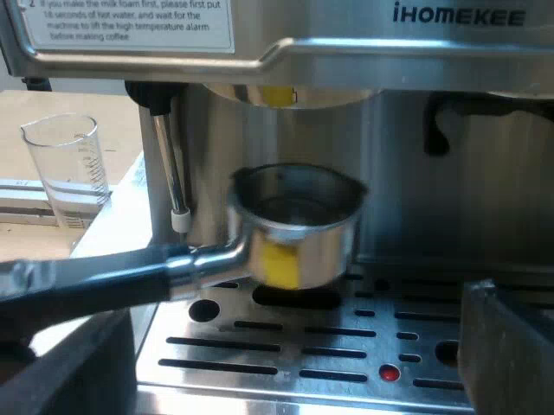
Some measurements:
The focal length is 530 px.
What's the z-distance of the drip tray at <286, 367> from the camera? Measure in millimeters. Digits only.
287
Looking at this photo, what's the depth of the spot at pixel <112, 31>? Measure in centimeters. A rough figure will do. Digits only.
18
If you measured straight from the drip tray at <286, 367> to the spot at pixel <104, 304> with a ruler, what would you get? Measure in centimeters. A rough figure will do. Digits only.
11
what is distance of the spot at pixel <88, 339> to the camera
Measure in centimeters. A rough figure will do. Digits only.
8
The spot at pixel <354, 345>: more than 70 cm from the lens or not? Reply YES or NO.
NO
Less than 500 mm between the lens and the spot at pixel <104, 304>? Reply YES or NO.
YES
